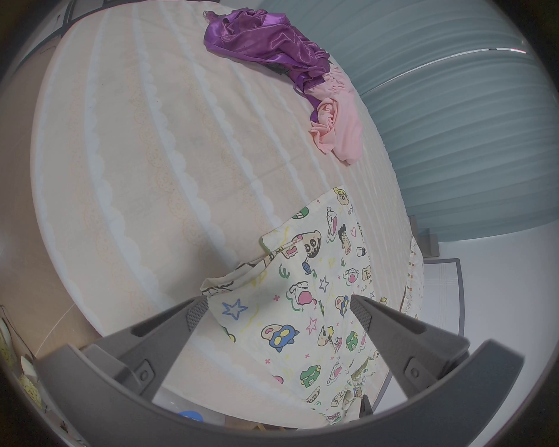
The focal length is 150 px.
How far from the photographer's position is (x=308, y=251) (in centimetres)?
20.4

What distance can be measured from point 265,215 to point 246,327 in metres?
0.132

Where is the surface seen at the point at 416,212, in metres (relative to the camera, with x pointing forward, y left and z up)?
(1.246, -1.411, 0.120)

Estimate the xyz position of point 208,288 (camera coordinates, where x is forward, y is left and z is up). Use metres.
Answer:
(0.119, 0.062, -0.056)

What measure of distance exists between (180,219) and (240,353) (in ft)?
0.524

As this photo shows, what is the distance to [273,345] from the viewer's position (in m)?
0.161

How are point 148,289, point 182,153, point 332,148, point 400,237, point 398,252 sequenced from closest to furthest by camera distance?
point 148,289
point 182,153
point 332,148
point 398,252
point 400,237

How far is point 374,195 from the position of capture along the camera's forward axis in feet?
1.569

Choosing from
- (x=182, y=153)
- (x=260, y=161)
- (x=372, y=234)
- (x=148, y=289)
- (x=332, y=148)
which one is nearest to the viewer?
(x=148, y=289)

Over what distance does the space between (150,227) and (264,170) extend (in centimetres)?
15.3

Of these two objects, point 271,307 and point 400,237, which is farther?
point 400,237

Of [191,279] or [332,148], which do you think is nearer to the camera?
[191,279]

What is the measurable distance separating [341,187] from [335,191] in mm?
31

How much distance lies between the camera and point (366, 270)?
1.106 ft

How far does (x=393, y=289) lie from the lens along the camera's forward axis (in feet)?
1.743

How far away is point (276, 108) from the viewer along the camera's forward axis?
240 mm

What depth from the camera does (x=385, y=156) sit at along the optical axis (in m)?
0.838

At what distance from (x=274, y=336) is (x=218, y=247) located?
130 millimetres

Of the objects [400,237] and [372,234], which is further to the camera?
[400,237]

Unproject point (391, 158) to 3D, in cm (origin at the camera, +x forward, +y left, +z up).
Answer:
(111.8, -100.2, 58.3)

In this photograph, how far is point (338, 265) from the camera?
0.273 meters

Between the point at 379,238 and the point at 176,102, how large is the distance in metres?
0.592

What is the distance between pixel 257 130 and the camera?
20.6 centimetres
